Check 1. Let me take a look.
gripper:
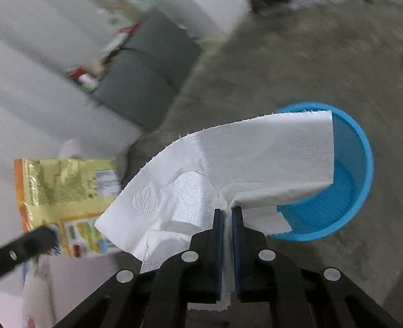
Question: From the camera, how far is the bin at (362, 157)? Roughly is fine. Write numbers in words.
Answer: Twenty-six centimetres

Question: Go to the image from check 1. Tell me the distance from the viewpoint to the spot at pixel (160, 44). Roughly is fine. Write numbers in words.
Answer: Ninety-five centimetres

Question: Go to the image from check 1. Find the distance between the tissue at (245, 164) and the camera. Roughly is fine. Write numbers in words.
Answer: Twelve centimetres

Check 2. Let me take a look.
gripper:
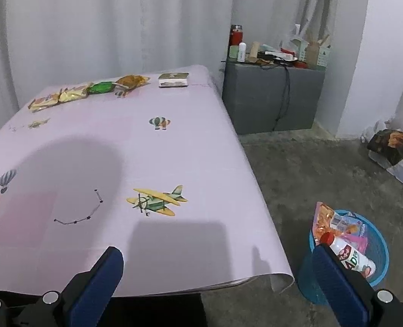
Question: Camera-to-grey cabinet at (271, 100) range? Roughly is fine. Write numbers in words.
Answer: One hundred eighteen centimetres

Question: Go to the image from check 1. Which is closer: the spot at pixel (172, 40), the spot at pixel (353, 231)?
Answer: The spot at pixel (353, 231)

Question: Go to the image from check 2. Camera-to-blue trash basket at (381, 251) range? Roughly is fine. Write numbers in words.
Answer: Forty-seven centimetres

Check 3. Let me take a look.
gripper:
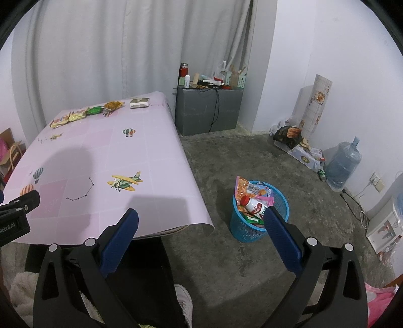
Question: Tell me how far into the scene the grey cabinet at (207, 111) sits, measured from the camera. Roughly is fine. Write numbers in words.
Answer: One hundred twenty-one centimetres

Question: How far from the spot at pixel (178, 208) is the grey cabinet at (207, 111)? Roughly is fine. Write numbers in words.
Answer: One hundred eleven centimetres

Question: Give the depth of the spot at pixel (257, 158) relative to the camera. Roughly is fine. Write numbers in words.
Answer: One hundred seventeen centimetres

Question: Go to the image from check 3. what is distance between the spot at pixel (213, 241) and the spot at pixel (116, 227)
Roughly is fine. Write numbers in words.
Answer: Sixty-seven centimetres

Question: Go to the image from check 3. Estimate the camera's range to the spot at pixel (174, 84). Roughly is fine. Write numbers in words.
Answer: One hundred eleven centimetres

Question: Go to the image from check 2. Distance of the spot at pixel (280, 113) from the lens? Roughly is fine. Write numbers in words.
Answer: One hundred twenty-five centimetres

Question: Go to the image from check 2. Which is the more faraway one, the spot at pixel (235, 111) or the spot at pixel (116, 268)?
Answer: The spot at pixel (235, 111)

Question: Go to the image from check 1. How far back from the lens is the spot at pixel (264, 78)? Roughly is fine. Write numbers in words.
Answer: Seventy-four centimetres

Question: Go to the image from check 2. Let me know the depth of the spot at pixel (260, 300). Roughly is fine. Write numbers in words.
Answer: Fifty-nine centimetres

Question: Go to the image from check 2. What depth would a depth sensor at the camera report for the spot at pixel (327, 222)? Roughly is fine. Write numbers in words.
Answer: Fifty-three centimetres

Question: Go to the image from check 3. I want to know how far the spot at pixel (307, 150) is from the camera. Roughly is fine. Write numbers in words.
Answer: One hundred seventeen centimetres

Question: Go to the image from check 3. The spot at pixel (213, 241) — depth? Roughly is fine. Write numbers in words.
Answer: Sixty-six centimetres

